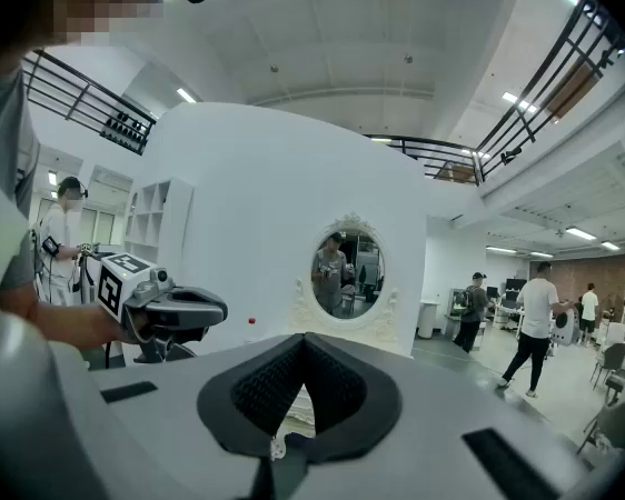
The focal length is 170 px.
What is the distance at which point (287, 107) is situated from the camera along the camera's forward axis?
3840 millimetres

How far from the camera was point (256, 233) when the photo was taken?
1.151 metres

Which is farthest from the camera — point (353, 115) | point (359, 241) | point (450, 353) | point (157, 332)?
point (353, 115)

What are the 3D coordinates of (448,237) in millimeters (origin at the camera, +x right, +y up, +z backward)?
(3073, 305, -3221)

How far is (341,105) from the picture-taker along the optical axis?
363.4 centimetres

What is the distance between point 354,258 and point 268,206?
68.6 cm

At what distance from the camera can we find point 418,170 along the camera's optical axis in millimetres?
959

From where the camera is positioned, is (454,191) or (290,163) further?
(454,191)

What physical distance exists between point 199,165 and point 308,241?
141.9 cm

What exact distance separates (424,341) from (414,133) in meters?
5.371

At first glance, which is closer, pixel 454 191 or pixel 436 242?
pixel 454 191

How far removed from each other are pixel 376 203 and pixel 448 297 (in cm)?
363.6

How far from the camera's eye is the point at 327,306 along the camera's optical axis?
102.0 centimetres

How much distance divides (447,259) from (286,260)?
3.828 meters

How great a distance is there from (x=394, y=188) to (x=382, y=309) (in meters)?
0.742

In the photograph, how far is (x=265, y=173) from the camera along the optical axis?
46.85 inches

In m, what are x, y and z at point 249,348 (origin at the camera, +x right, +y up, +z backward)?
(-0.036, -0.057, -0.086)

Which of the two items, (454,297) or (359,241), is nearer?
(359,241)

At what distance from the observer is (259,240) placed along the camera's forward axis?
1139 millimetres

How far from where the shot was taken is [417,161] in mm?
969

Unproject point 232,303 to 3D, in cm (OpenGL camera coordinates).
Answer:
(-59.1, -40.1, -114.3)

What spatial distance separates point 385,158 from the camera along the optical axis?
100.7 centimetres

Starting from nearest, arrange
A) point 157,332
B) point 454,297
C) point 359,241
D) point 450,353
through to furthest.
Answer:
point 157,332
point 359,241
point 450,353
point 454,297
